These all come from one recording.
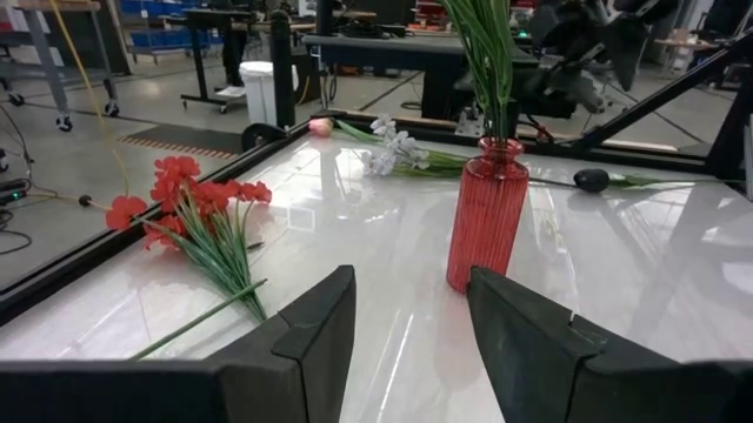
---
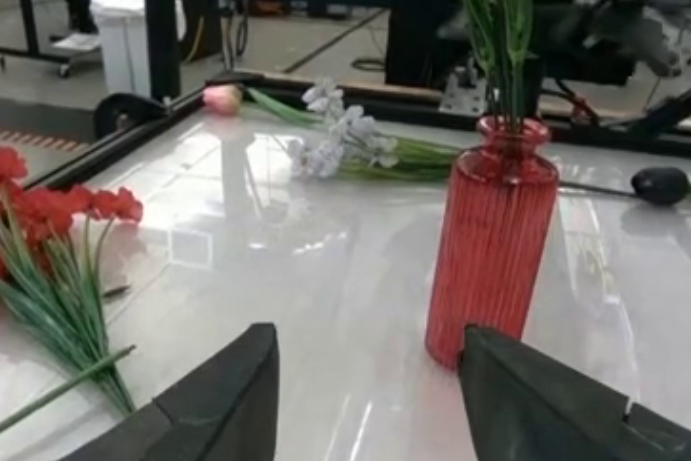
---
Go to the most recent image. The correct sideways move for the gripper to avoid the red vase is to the left.
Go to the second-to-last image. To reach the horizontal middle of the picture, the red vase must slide left.
